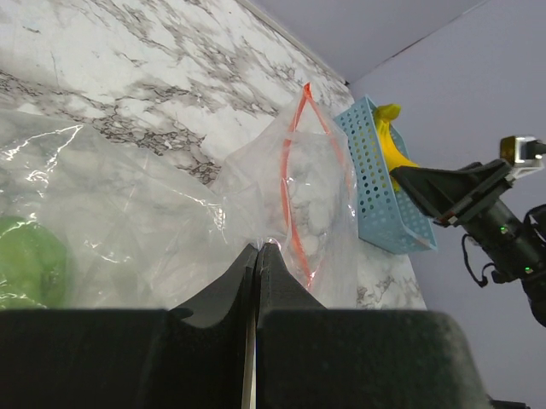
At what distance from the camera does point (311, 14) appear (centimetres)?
66.7
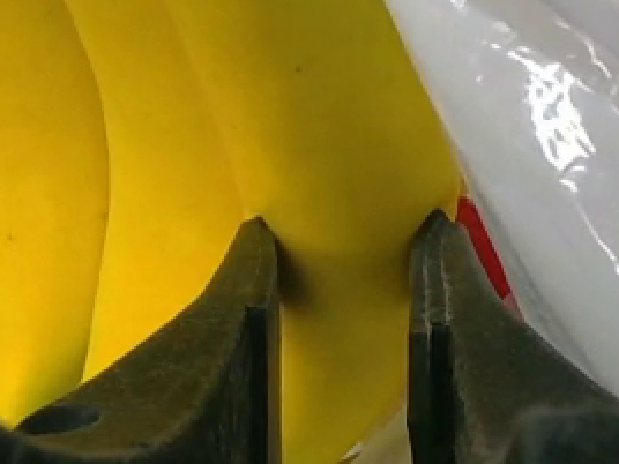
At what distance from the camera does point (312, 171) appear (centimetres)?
14.1
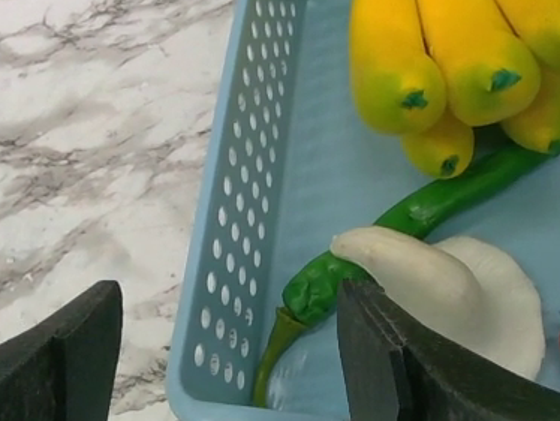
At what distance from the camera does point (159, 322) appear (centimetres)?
31.3
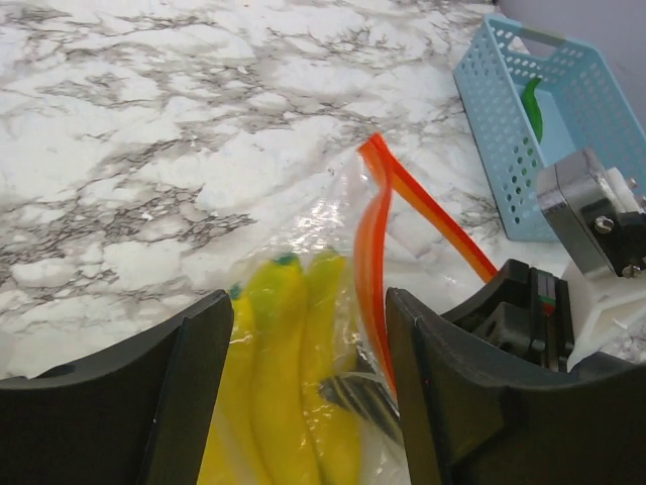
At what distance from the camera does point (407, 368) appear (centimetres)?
11.7
